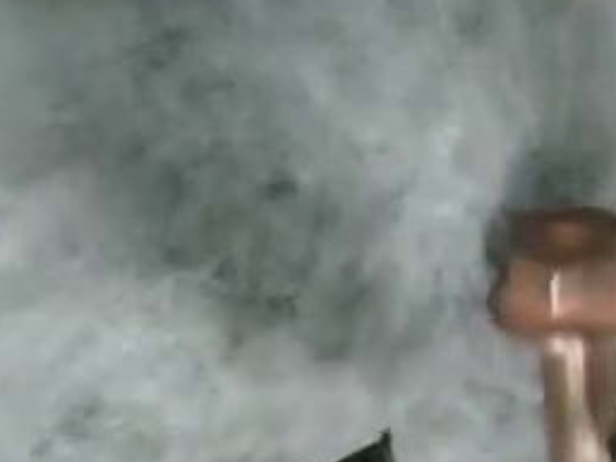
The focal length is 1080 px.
The estimated depth of the surface at (x=442, y=207) from the camera is 13.6 cm.
By my estimate, the surface at (x=564, y=187) is 13.9 cm from the camera.
From the lens, the surface at (x=413, y=187) is about 13.4 cm away.
Straight-line distance, the surface at (x=564, y=187) to the surface at (x=401, y=187): 2.2 cm.
The 3D distance between the surface at (x=284, y=13) and the surface at (x=413, y=187) comes to 2.6 cm.
In the real scene, the surface at (x=442, y=207) and the surface at (x=92, y=65) are separated by 4.5 cm, point to point.
Looking through the camera, the surface at (x=8, y=357) is about 12.8 cm away.
